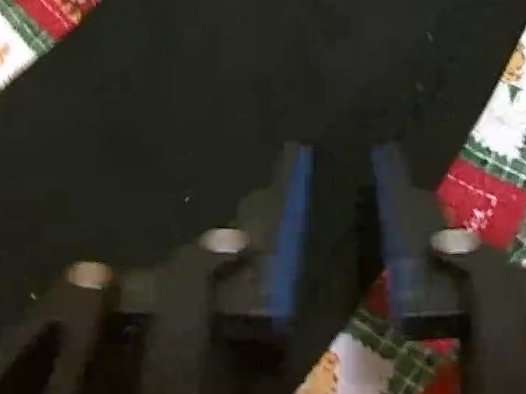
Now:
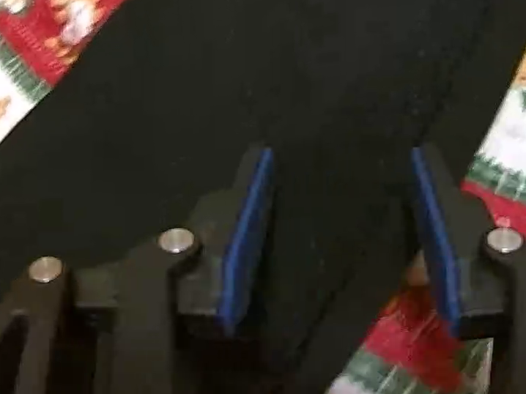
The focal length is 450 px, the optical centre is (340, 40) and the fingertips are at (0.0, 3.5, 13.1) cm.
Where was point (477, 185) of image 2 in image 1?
[468, 163]
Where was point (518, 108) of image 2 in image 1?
[506, 99]
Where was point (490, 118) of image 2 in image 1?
[481, 105]
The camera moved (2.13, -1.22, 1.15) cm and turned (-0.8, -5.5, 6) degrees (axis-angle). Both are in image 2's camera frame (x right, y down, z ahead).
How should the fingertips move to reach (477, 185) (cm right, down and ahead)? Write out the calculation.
Match in image 1: (468, 163)
Lens distortion: large, but it has little effect on this depth
With the camera's turn undone = (468, 163) rotated by (0.8, 5.5, -6) degrees = (528, 144)
Parallax in x = 528 − 477 = 51 px
Pixels from centre = 528 − 340 = 188 px
Depth = (focal length × move right − pixels from centre × move ahead) ÷ parallax = (450 × 2.13 − 188 × 1.15) ÷ 51 = (958.5 − 216.2) ÷ 51 = 742.3 ÷ 51 = 14.6 cm
Right of the camera ≈ 4.7 cm
Down from the camera ≈ 5.0 cm
Offset = (right, down, depth) − fingertips = (4.7, 5.0, 14.6) − (0.0, 3.5, 13.1) = (4.7, 1.5, 1.5) cm
Would the fingertips close on that exact spot? no
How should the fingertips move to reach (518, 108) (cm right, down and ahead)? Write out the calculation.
Match in image 1: (506, 99)
Lens distortion: large, but it has little effect on this depth
With the camera's turn undone = (506, 99) rotated by (0.8, 5.5, -6) degrees = (562, 74)
Parallax in x = 562 − 518 = 44 px
Pixels from centre = 562 − 340 = 222 px
Depth = (focal length × move right − pixels from centre × move ahead) ÷ parallax = (450 × 2.13 − 222 × 1.15) ÷ 44 = (958.5 − 255.3) ÷ 44 = 703.2 ÷ 44 = 16.0 cm
Right of the camera ≈ 6.7 cm
Down from the camera ≈ 2.6 cm
Offset = (right, down, depth) − fingertips = (6.7, 2.6, 16.0) − (0.0, 3.5, 13.1) = (6.7, -0.9, 2.9) cm
Would the fingertips close on that exact spot? no
